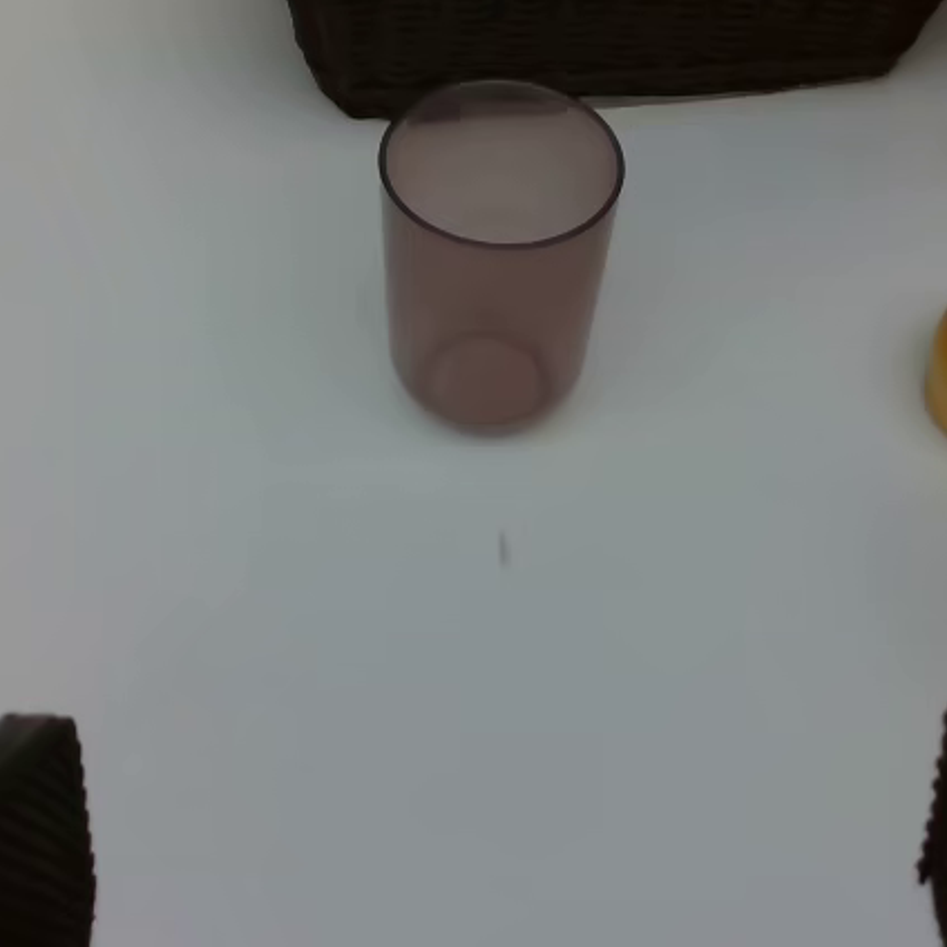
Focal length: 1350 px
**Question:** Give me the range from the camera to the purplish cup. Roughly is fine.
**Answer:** 35 cm

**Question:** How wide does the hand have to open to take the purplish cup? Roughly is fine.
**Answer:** 6 cm

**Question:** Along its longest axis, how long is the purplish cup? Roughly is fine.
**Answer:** 11 cm

